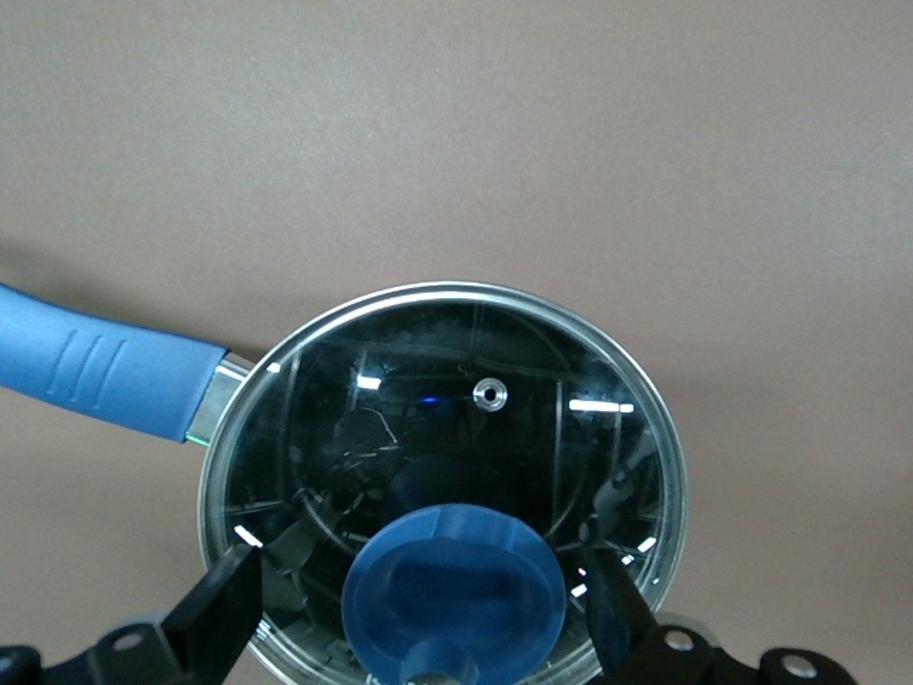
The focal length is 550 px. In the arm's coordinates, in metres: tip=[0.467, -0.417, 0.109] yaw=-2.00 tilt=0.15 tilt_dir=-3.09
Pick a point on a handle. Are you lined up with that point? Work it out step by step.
Handle: pixel (131, 377)
Where the gripper would land: (426, 557)
Offset right in the image ≈ -0.096 m
Offset up in the image ≈ 0.049 m
Image right, in the arm's axes = (cos(yaw), sin(yaw)) = (cos(-2.00), sin(-2.00)) = (-0.416, -0.909)
Image up, in the arm's axes = (-sin(yaw), cos(yaw)) = (0.909, -0.416)
Move = offset right × image right + offset up × image up = -0.096 × (-0.416, -0.909) + 0.049 × (0.909, -0.416) = (0.084, 0.067) m
New position = tip + move = (0.467, -0.417) + (0.084, 0.067) = (0.551, -0.350) m
Distance to move = √(0.084² + 0.067²) = 0.107 m
Lined up (within 0.02 m)? 0.107 ≥ 0.02, so no
